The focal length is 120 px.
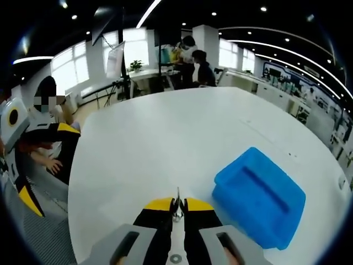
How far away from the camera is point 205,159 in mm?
247

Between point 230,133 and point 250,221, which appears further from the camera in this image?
point 230,133

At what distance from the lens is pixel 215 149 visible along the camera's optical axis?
0.27 m

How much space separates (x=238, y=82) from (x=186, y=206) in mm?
3452

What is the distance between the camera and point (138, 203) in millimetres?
167

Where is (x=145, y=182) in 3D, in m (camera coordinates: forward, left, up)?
(0.201, 0.060, -0.077)

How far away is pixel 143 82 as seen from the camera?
2.49m

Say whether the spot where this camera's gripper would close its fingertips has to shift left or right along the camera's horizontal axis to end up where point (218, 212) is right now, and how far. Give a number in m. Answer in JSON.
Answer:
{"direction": "right", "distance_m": 0.062}

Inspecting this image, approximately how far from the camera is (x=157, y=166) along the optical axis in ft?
0.76

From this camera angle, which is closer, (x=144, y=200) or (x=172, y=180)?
(x=144, y=200)

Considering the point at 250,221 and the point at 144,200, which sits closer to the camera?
the point at 250,221

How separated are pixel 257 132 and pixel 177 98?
398 millimetres

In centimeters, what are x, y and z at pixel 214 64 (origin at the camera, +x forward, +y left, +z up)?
(326.5, -125.4, 264.6)

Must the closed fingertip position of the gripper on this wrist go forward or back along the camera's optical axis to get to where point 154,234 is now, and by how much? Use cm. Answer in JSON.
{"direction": "back", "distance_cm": 7.9}

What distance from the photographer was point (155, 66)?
369.8 centimetres

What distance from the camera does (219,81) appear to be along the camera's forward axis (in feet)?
5.50

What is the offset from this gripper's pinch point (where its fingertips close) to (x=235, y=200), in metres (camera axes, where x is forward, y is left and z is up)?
(0.004, -0.073, -0.019)

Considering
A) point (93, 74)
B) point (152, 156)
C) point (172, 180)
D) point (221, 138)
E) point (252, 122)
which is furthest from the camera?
point (93, 74)

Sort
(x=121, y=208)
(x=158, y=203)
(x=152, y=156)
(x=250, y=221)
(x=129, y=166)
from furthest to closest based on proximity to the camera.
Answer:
(x=152, y=156), (x=129, y=166), (x=121, y=208), (x=250, y=221), (x=158, y=203)

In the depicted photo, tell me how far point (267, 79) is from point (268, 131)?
541.5cm

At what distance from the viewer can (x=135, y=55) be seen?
10.209 ft

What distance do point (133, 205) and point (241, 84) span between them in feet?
11.76

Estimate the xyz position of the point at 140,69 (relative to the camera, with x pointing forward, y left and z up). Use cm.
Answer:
(247.0, 96.5, 183.2)

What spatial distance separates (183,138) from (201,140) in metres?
0.05

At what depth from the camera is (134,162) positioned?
23.8 centimetres

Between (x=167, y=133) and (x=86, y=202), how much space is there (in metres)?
0.26

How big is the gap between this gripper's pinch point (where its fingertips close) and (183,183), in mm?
78
